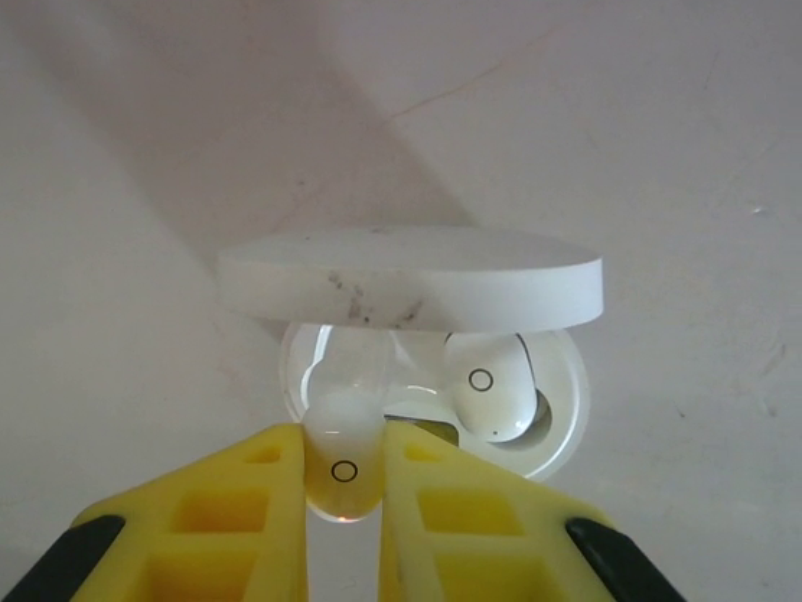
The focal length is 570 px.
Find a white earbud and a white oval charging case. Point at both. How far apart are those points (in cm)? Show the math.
White earbud: at (489, 367), depth: about 9.6 cm
White oval charging case: at (424, 285), depth: about 6.9 cm
Gap in the image plane: about 2.2 cm
Depth gap = 9.6 - 6.9 = 2.7 cm
Total distance = sqrt(gap in the image plane^2 + depth gap^2) = sqrt(2.2^2 + 2.7^2) = 3.5 cm
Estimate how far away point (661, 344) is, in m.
0.108
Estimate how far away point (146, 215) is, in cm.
14.7
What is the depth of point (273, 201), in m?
0.133
